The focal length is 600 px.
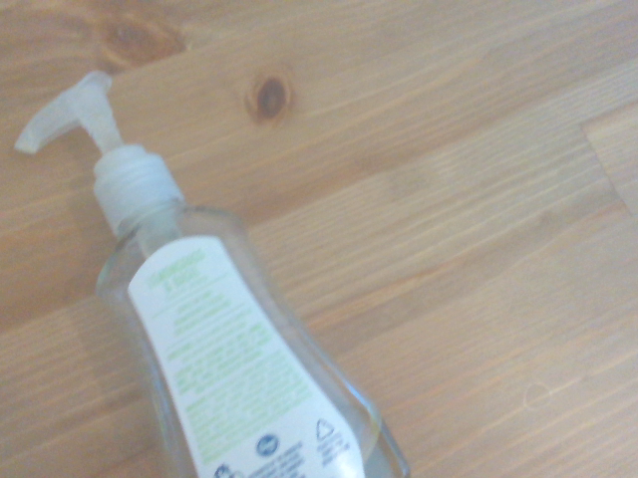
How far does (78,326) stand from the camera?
219 millimetres

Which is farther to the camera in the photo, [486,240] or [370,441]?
[486,240]

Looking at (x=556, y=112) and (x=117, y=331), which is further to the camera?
(x=556, y=112)

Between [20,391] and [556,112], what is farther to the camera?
[556,112]

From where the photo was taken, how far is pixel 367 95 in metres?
0.255

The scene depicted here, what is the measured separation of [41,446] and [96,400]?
23mm

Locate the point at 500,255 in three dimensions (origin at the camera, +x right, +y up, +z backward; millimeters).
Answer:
(75, -4, -245)

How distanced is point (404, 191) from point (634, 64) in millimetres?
129

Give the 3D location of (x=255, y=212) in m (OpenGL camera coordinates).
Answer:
(-0.024, 0.013, -0.237)

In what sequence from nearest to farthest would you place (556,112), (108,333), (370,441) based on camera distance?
(370,441), (108,333), (556,112)

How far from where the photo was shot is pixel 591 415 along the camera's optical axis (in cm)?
23.6

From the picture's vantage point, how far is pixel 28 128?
23.1cm

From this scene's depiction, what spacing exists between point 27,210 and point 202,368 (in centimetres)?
10.3

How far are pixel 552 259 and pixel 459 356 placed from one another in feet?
0.189

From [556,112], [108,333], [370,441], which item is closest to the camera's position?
[370,441]

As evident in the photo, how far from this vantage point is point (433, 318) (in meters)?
0.236

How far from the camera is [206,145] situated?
0.790 feet

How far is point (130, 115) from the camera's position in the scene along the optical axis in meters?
0.240

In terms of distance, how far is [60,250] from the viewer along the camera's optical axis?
22.4 cm

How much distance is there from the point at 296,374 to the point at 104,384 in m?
0.081

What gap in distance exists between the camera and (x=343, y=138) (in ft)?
0.817

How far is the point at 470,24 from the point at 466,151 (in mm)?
61

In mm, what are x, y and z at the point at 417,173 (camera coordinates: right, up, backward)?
(42, 30, -249)
